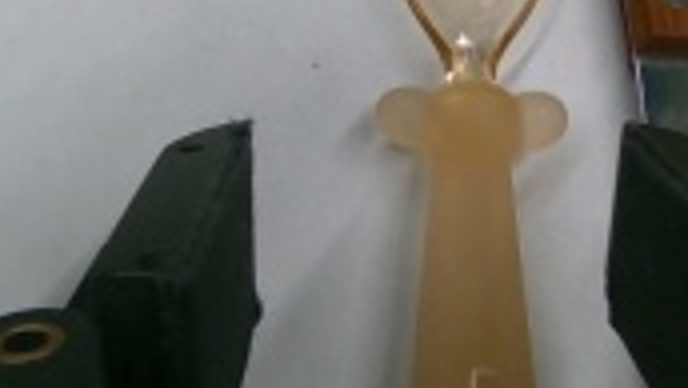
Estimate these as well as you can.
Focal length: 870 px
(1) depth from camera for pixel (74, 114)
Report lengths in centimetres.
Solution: 13.5cm or so.
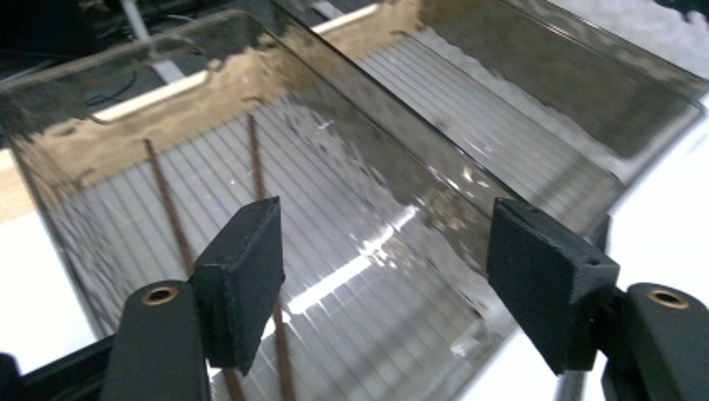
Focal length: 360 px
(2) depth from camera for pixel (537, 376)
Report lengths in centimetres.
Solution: 20.2cm or so.
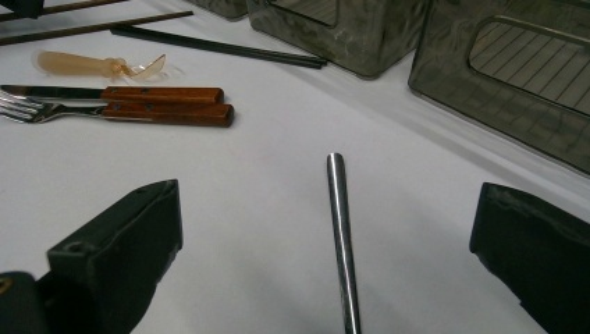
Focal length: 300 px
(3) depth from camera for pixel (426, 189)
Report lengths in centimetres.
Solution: 15.9cm or so.
